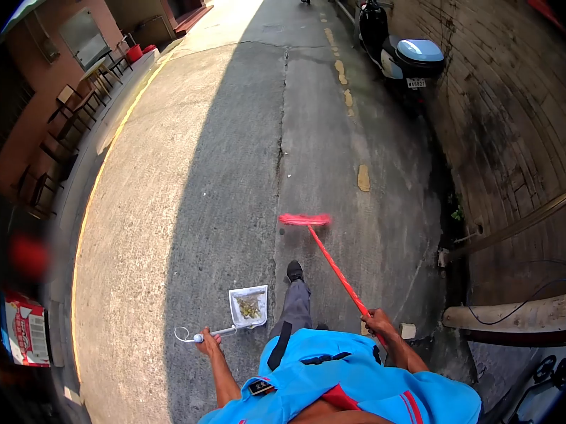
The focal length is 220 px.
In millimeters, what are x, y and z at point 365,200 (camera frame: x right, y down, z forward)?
(599, -80, 1513)

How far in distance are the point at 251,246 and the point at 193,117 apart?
1.577m

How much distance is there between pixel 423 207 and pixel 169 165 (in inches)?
88.90

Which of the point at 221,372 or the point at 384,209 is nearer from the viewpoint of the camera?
the point at 221,372

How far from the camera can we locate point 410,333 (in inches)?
42.80

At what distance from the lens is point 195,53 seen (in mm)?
2629

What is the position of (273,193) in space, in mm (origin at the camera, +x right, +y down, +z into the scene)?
(-69, -136, 1607)

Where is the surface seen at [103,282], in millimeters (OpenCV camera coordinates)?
(-1721, 691, 1468)

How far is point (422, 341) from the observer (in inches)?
42.44

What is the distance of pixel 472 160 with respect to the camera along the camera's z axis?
104.4cm

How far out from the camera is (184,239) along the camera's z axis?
1.574 m

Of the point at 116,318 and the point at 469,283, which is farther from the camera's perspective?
the point at 116,318

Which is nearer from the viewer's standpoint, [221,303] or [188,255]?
[221,303]

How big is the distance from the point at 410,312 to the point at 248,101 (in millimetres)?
2357

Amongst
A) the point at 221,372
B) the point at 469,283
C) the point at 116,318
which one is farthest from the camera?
the point at 116,318

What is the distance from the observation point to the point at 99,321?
1301 mm

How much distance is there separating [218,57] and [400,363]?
143.18 inches

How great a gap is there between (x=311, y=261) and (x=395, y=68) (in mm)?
1706

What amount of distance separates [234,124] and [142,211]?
47.21 inches

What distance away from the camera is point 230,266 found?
4.760 feet

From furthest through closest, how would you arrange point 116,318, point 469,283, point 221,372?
1. point 116,318
2. point 469,283
3. point 221,372

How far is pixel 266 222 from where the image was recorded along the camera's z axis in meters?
1.558

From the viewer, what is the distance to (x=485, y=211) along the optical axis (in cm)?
94.7
